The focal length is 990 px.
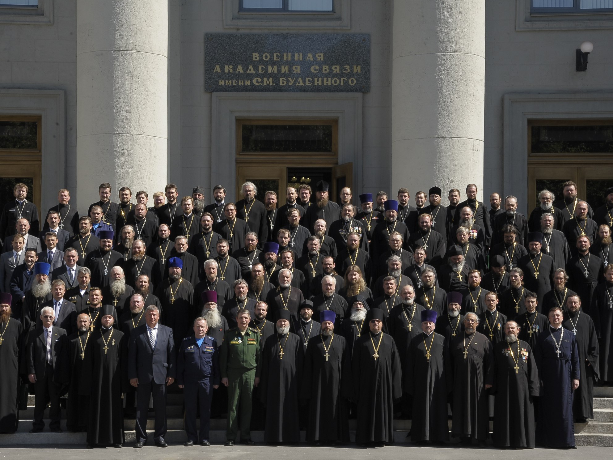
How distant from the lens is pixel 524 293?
12703 millimetres

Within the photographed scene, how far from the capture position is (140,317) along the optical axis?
12.1m

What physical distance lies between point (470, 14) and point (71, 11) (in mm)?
7113

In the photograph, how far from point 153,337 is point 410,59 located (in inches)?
256

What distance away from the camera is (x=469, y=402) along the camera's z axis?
461 inches

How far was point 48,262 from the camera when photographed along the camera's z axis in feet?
42.8

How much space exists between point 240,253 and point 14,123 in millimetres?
6620

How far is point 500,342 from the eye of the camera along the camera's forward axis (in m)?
12.0

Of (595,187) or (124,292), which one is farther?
(595,187)

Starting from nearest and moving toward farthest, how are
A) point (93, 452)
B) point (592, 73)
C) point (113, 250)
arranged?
point (93, 452) → point (113, 250) → point (592, 73)

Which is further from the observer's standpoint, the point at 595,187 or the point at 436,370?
the point at 595,187

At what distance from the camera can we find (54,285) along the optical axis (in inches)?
480

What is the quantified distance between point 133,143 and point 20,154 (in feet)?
12.2

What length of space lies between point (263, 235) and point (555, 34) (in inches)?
277

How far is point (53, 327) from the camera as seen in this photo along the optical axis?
11973 millimetres

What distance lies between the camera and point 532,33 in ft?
58.4

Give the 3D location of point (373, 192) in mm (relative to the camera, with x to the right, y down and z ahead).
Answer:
(1194, -667, 17726)

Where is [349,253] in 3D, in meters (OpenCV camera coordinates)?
(0.59, 0.32, 13.48)

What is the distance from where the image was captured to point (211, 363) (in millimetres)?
11758

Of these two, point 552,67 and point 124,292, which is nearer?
point 124,292

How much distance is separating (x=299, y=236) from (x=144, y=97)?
343cm

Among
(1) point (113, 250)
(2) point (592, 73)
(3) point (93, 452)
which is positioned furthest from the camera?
(2) point (592, 73)

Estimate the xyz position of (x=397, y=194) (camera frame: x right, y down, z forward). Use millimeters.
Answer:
(1412, -544, 15342)
